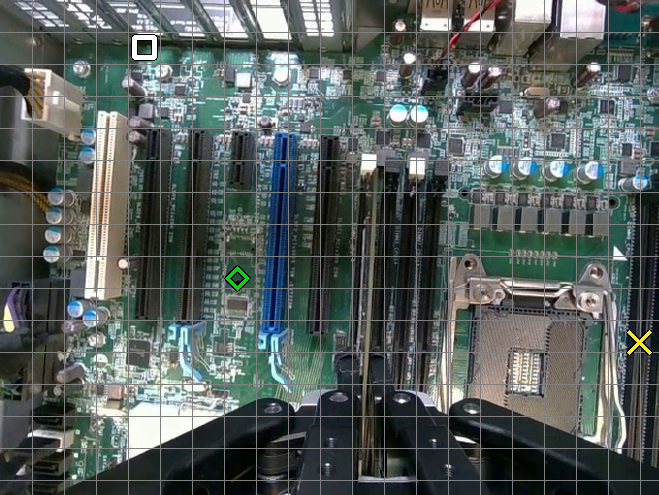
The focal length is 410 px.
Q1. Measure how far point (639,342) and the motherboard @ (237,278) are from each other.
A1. 18.3 centimetres.

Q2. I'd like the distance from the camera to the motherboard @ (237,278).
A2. 19.2 centimetres.

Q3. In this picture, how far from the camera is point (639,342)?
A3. 17.6 centimetres.

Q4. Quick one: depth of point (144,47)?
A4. 19.5 centimetres.

